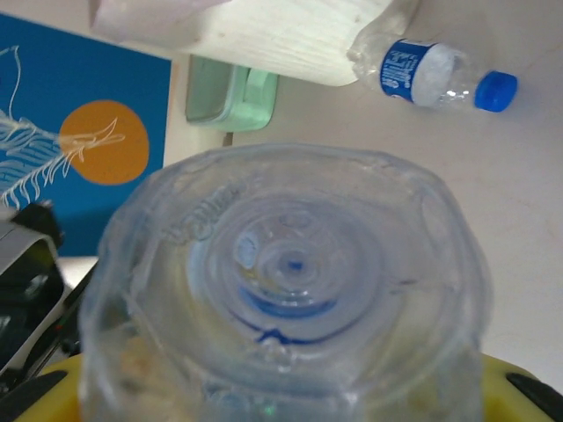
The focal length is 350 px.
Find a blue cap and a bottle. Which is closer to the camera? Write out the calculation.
Blue cap: pixel (497, 88), depth ≈ 27.4 cm
Bottle: pixel (435, 75), depth ≈ 30.7 cm
Compare the depths: 27.4 < 30.7
Closer: blue cap
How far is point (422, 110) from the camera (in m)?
0.364
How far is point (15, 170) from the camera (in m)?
0.595
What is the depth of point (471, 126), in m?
0.320
